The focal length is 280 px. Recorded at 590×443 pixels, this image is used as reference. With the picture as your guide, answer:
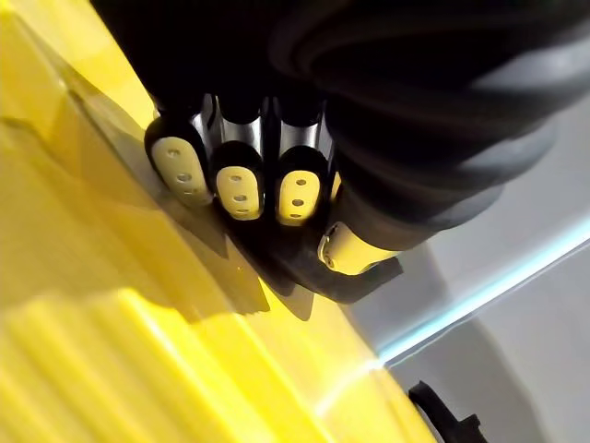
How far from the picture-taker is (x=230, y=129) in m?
0.101

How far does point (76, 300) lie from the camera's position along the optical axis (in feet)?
0.185

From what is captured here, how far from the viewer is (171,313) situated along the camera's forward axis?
72 millimetres

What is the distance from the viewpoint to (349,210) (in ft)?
0.292

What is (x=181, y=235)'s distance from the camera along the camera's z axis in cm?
9.1

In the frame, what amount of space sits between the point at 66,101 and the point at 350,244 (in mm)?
104

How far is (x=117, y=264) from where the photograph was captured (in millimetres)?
69

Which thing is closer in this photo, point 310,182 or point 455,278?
point 310,182

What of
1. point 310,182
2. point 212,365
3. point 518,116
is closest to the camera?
point 518,116

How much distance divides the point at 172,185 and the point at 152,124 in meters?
0.022

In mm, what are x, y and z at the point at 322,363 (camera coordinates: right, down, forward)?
(11, 72, 153)

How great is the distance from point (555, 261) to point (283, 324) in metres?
1.066

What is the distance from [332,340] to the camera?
0.621 feet

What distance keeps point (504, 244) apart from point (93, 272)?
1.025 metres

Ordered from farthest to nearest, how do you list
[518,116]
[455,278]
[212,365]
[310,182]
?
[455,278] → [310,182] → [212,365] → [518,116]

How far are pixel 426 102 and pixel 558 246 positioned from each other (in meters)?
1.111

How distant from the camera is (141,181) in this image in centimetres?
9.4

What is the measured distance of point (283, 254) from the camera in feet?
0.427

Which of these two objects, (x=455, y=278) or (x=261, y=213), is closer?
(x=261, y=213)

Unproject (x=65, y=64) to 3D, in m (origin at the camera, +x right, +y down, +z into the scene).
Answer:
(-0.084, -0.059, 0.098)

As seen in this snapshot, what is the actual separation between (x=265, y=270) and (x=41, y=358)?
0.089 metres

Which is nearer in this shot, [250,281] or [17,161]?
[17,161]

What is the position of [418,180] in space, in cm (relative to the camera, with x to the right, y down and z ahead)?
(2.5, -1.1, 6.1)
